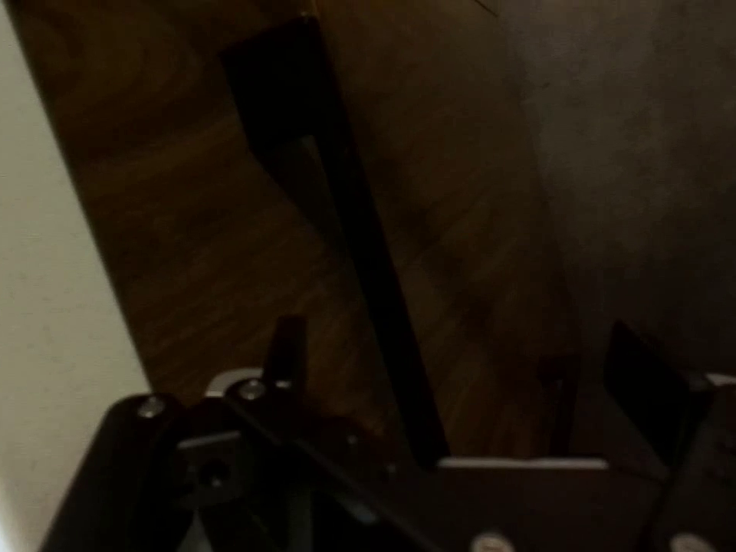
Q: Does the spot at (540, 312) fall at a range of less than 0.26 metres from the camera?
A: No
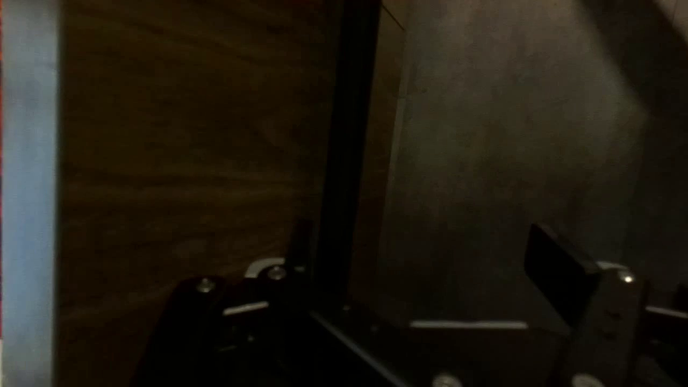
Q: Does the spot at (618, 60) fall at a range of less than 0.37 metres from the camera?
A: No
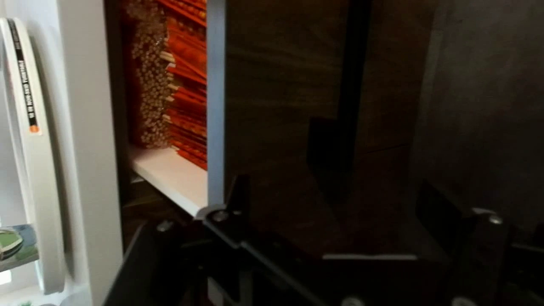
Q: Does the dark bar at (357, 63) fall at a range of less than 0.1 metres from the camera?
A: No
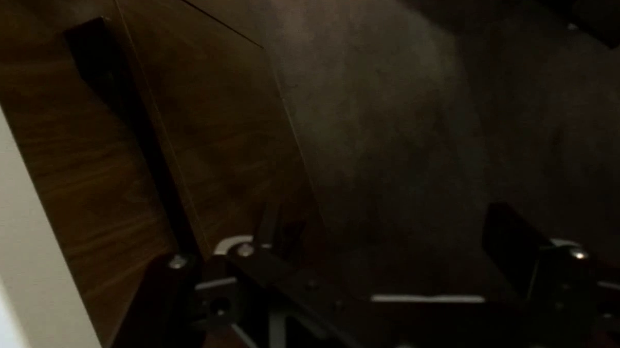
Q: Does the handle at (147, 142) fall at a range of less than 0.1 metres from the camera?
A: No
